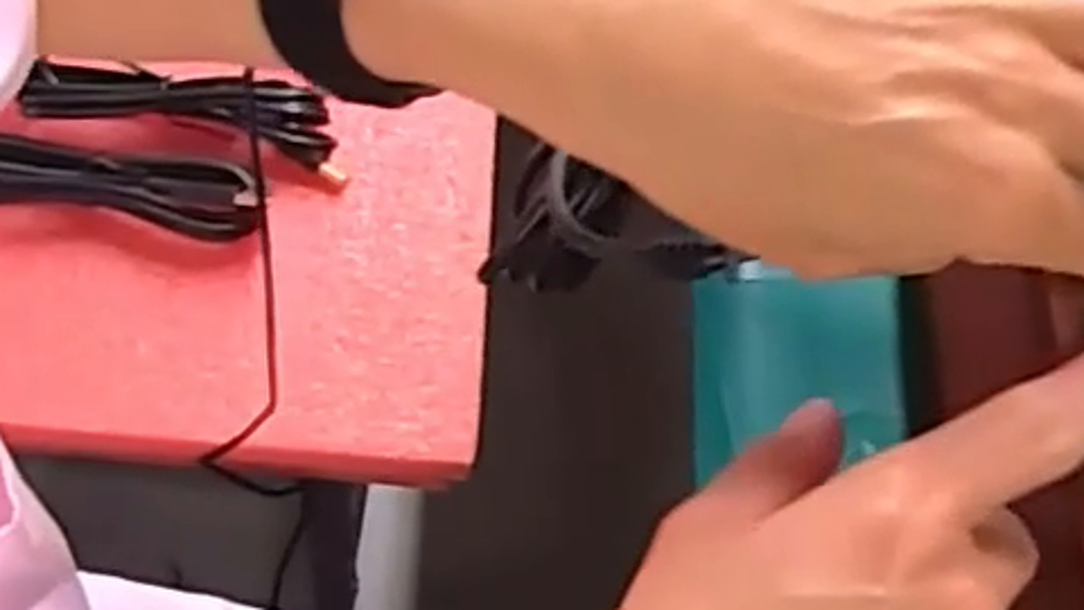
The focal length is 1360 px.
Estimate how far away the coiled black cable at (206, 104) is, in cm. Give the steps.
Edge pixels: (30, 75), (336, 144)
Actual span ≈ 14.4 cm
Apparent span = sqrt((336 - 30)^2 + (144 - 75)^2) = 314 px
Depth = focal length * actual span / apparent span = 1360 * 14.4 / 314 = 62.4 cm
